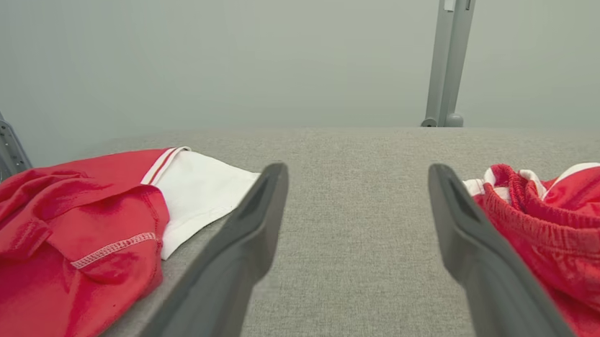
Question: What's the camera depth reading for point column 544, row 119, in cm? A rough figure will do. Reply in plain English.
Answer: 73 cm from the camera.

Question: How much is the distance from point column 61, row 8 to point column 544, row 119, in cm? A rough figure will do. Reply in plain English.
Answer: It's about 104 cm.

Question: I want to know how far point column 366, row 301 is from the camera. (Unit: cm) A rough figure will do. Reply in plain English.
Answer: The depth is 24 cm.

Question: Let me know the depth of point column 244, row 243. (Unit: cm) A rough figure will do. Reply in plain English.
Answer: Its depth is about 8 cm.

